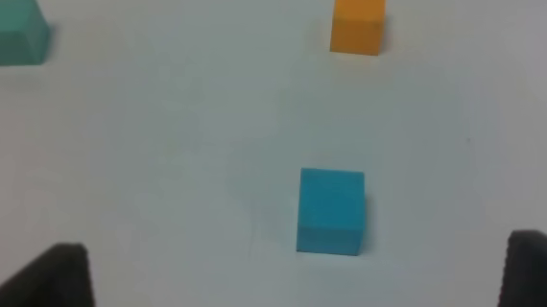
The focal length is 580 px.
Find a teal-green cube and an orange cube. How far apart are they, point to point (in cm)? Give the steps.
Teal-green cube: pixel (11, 30), depth ≈ 45.7 cm
Orange cube: pixel (359, 18), depth ≈ 46.1 cm
Difference across the image ≈ 27.1 cm
Depth difference = 46.1 - 45.7 = 0.4 cm
Distance = √(difference across the image² + depth difference²) = √(27.1² + 0.4²) = 27.1 cm
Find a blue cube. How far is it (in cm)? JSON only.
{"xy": [330, 211], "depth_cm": 36.1}
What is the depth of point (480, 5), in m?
0.529
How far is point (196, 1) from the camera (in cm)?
53.8
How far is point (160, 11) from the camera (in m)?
0.530
